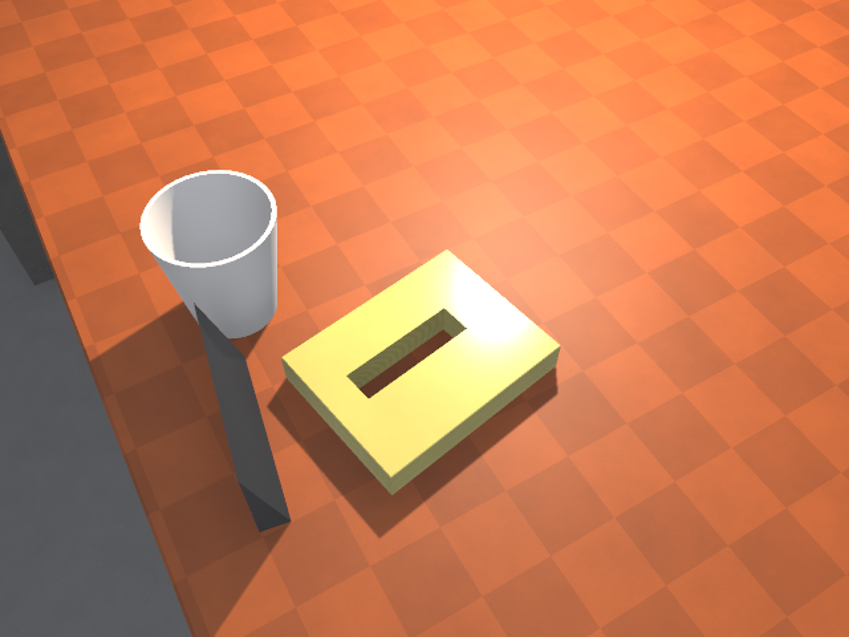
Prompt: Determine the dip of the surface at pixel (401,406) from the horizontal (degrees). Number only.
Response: 0

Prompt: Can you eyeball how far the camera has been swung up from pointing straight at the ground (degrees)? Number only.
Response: 37

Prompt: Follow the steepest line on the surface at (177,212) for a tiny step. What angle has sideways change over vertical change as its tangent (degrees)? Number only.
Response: 8

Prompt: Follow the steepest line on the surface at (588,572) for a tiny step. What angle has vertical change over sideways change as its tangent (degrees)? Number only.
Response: 0

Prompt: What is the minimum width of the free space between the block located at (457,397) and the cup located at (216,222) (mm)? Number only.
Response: 39

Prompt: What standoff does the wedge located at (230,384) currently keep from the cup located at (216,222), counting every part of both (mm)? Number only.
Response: 12

